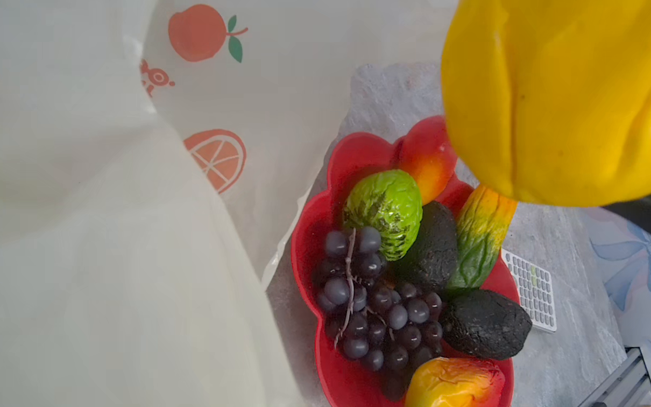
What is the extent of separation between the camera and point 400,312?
0.253 metres

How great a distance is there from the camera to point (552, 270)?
51.5cm

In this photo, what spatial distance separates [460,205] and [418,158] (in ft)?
0.289

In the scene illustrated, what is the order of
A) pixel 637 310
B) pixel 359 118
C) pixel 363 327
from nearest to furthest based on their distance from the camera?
pixel 363 327, pixel 359 118, pixel 637 310

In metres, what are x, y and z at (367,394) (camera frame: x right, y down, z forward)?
(0.032, 0.134, 0.256)

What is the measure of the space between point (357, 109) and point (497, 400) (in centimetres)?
28.7

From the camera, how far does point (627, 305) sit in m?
0.614

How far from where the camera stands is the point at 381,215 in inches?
10.60

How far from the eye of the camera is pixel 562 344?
46.7 cm

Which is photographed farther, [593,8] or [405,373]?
[405,373]

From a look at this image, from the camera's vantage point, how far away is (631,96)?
0.076 m

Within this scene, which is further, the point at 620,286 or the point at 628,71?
the point at 620,286

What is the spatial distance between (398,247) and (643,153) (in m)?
0.209

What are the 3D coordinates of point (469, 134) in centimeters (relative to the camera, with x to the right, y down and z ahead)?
(4.1, -1.8, 10.4)

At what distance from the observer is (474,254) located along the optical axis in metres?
0.329

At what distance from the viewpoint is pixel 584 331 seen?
1.675 ft

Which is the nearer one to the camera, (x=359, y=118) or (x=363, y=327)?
(x=363, y=327)

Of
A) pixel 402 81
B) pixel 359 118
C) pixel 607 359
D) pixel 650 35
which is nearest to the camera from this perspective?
pixel 650 35

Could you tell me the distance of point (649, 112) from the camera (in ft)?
0.251

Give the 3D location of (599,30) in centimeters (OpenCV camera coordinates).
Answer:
(5.7, -3.3, 7.7)

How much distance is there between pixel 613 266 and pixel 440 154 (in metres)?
0.560

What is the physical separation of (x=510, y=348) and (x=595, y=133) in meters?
0.268
